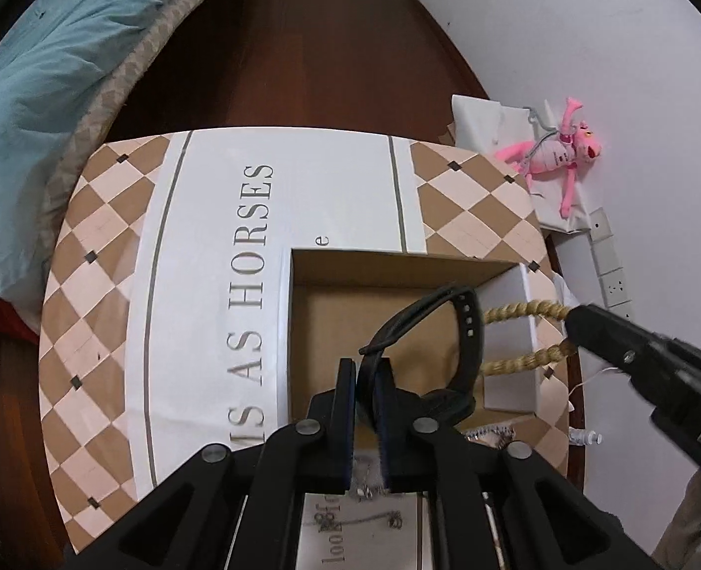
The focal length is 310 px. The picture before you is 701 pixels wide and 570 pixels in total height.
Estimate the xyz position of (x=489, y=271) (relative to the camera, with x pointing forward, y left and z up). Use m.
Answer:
(0.226, -0.112, 0.011)

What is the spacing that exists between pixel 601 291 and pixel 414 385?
73.7cm

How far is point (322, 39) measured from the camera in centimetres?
103.8

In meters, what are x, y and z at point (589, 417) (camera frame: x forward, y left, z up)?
(0.623, -0.702, -0.392)

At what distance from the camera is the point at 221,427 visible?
202 millimetres

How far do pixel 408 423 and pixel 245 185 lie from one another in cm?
25.6

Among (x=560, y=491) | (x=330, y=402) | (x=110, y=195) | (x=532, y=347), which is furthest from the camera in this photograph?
(x=110, y=195)

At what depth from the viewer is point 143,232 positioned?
0.234 m

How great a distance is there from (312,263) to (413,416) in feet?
0.467

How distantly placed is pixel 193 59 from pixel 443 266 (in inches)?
53.63

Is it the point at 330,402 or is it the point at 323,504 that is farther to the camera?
the point at 323,504

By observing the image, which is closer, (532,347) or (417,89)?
(532,347)

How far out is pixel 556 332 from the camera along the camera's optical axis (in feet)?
0.923

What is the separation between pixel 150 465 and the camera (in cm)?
17.8

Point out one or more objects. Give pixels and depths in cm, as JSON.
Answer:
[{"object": "open white box", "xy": [512, 328], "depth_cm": 21.6}, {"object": "patterned table", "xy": [111, 258], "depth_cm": 22.0}, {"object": "black watch", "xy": [470, 342], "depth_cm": 13.6}]

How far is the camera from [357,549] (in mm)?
187

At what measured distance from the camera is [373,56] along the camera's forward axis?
3.438ft

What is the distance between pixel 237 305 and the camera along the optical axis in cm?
23.4
